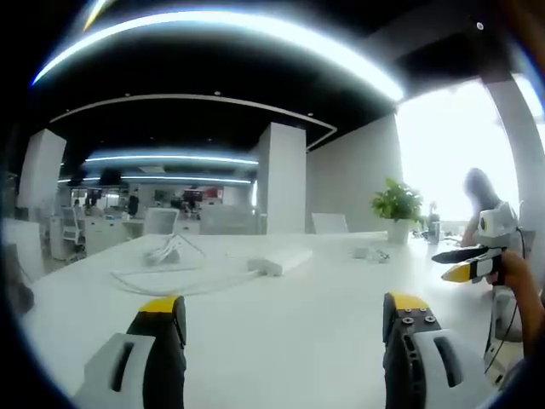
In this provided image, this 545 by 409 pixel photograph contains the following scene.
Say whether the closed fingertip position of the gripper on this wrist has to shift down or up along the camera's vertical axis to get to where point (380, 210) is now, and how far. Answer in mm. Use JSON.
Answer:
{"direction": "up", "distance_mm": 64}

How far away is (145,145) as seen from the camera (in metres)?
3.34

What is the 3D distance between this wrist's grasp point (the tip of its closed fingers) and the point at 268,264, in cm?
24.1

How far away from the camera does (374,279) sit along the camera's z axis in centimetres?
32.6

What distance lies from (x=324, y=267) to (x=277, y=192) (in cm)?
265.9

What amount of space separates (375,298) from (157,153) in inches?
189.52

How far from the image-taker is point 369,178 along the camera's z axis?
2.42 m

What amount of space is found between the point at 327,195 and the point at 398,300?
10.995 ft

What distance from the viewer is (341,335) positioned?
0.521 ft

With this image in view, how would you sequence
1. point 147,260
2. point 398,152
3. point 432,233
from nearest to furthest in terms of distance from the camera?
point 147,260 → point 432,233 → point 398,152

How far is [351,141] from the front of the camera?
275.4cm

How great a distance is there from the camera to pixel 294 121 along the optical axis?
3.03 metres

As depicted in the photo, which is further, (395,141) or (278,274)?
(395,141)

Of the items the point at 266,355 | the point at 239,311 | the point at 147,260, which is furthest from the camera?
the point at 147,260

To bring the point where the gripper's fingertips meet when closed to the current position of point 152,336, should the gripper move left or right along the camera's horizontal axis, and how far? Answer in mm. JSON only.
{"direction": "left", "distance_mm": 55}

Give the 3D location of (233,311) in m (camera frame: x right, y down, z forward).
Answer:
(-0.060, 0.128, 0.203)

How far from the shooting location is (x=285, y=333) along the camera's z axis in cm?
16.6

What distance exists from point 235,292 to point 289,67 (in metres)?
2.53

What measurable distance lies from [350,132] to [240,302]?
3.21 m

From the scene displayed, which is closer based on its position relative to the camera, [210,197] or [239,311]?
[239,311]

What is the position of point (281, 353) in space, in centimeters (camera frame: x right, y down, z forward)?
(0.1, 13.3, 13.3)

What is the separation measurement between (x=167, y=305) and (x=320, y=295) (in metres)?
0.24

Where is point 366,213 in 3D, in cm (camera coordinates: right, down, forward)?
(127.5, 1.7, 244.7)

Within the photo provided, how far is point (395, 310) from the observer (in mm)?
71

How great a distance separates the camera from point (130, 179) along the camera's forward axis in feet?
11.24

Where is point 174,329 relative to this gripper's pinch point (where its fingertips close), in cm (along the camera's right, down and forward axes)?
(-4.8, 0.5, -6.3)
